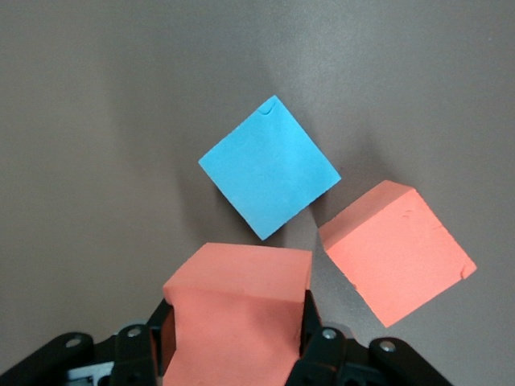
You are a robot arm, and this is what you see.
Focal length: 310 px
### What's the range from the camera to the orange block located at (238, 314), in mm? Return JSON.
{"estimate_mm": 127}

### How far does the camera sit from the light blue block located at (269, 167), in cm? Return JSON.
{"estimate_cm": 17.8}

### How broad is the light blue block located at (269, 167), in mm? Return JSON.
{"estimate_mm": 58}

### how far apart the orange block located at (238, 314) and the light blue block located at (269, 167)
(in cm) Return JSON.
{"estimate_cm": 8.4}

